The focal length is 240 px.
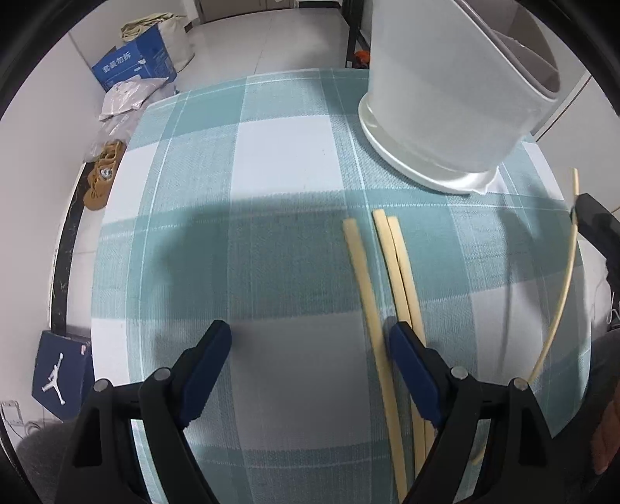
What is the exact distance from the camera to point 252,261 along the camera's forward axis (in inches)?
5.14

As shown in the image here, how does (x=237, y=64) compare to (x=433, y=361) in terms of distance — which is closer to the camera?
(x=433, y=361)

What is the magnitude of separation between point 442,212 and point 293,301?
11.2 cm

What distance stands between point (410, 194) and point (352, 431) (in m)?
0.148

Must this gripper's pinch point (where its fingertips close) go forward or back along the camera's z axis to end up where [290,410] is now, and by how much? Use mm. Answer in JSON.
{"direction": "back", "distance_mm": 21}

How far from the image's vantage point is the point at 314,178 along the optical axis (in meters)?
0.145

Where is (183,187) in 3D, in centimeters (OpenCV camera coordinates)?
(-8.8, -5.4, 14.4)

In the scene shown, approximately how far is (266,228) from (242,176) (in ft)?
0.141

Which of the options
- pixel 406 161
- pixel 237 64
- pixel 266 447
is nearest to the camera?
pixel 266 447

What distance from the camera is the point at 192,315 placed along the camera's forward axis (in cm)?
12.2

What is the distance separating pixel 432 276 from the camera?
0.128m

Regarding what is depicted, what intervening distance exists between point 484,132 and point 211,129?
7.36 inches

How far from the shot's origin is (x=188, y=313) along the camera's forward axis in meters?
0.122

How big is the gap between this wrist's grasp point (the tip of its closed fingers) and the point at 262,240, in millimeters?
55

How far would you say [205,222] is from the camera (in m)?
0.137

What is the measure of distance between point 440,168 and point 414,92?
50mm

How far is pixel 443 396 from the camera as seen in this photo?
0.201 ft

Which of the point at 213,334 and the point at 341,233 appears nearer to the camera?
the point at 213,334

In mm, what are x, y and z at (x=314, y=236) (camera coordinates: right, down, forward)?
(3, -16, 135)

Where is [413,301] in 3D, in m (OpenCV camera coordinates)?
(0.058, 0.021, 0.122)

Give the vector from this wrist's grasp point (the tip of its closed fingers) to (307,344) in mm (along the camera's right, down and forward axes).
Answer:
(-1, 7, -11)

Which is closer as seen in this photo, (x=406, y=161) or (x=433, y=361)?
(x=433, y=361)

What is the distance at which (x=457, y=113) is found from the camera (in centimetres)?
7.6

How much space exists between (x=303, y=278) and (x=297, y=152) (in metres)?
0.087

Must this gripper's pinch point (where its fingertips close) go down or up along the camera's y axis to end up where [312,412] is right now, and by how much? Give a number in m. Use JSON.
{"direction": "down", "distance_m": 0.044}

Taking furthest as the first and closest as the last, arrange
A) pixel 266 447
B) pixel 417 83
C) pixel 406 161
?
pixel 406 161, pixel 266 447, pixel 417 83

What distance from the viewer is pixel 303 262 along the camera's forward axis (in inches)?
5.15
